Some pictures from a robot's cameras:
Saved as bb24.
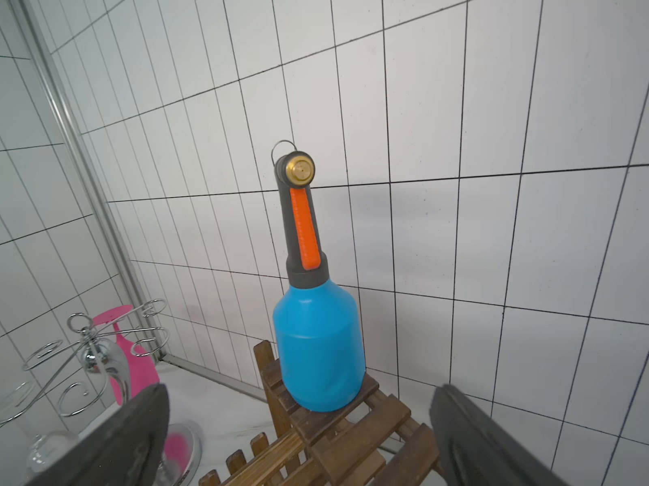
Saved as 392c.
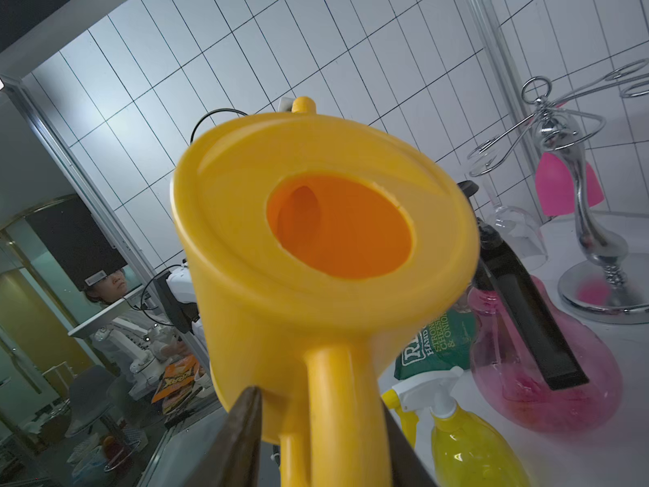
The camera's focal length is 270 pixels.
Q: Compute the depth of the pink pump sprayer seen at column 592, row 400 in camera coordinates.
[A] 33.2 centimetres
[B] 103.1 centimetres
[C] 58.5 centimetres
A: A
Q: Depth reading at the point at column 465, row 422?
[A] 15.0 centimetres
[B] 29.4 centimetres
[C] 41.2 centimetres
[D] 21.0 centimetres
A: B
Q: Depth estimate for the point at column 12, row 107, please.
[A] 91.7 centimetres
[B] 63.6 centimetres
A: B
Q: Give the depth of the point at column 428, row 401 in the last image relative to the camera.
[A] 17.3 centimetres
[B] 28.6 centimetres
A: B
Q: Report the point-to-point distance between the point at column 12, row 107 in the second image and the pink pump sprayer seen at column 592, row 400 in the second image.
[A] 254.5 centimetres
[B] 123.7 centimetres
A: B
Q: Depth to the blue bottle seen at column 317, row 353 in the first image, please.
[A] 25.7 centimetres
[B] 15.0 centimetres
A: A
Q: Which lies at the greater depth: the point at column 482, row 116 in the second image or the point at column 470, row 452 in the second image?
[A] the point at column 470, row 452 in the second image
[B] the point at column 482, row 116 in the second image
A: B
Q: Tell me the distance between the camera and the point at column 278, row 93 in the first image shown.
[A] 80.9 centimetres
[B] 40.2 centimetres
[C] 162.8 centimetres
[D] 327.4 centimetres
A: B
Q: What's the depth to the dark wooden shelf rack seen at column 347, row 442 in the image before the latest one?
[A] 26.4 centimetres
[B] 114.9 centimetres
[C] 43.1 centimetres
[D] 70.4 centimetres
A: A
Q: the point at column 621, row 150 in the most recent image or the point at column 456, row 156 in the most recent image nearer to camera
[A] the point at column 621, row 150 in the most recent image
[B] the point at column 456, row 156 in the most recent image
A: A
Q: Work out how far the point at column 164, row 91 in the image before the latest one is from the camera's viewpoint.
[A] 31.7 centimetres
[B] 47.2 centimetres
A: B
